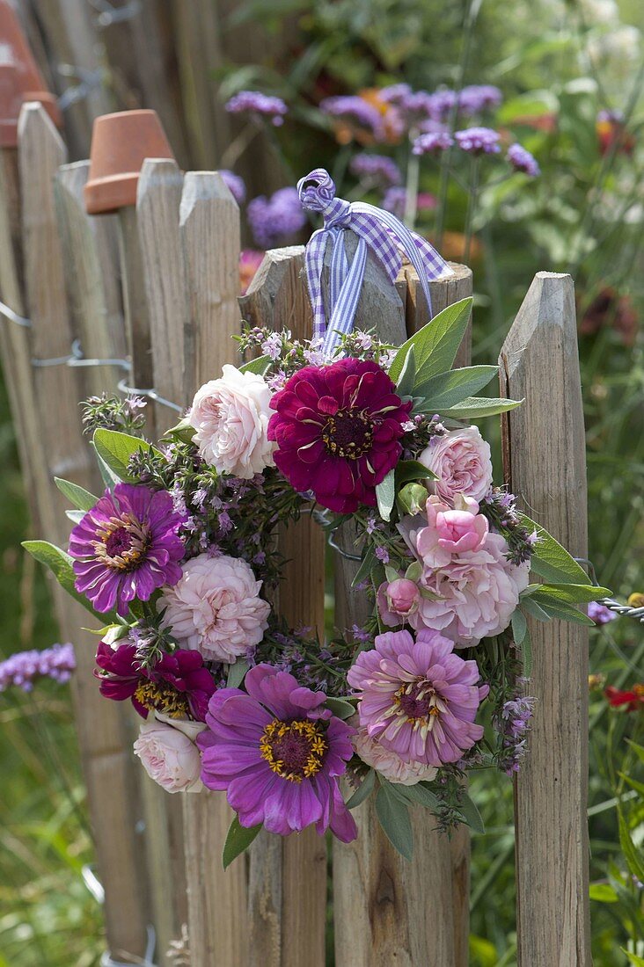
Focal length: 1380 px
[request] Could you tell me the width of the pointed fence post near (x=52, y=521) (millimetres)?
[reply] I'd put it at 52mm.
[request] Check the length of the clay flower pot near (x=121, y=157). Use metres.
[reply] Maybe 0.088m.
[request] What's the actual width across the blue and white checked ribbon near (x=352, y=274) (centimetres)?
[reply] About 10.2cm across.
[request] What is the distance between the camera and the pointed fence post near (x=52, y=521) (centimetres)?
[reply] About 127.2cm.
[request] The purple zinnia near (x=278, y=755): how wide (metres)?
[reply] I'd put it at 0.107m.
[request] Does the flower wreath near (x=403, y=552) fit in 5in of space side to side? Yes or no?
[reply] No
